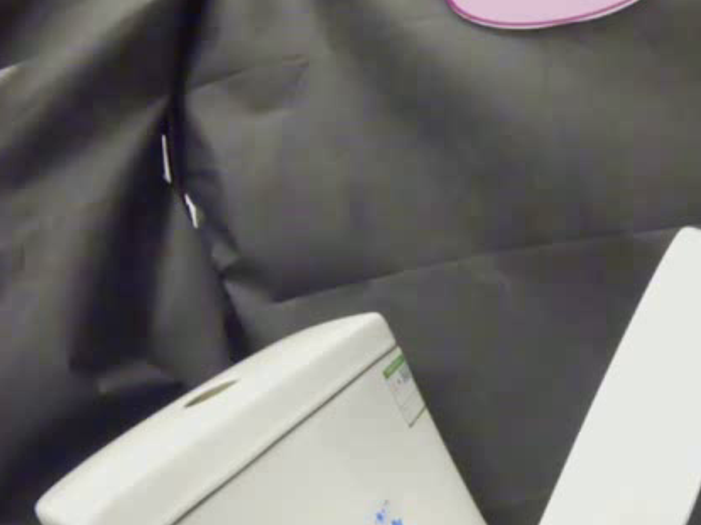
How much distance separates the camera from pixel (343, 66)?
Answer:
around 26.6in
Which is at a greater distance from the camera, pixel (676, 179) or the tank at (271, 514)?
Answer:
pixel (676, 179)
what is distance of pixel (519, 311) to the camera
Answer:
around 24.6in
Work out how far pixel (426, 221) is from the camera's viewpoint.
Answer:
around 25.8in
